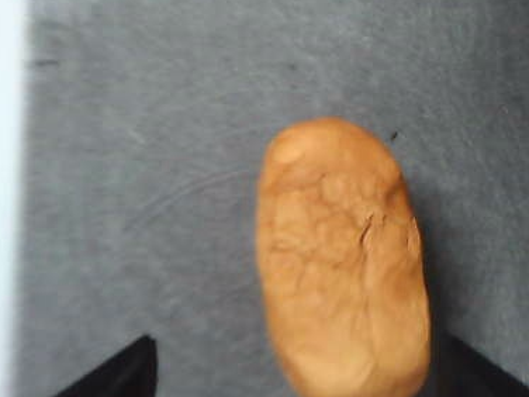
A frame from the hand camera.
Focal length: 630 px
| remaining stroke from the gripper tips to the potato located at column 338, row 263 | 6 centimeters |
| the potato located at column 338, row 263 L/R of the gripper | right |
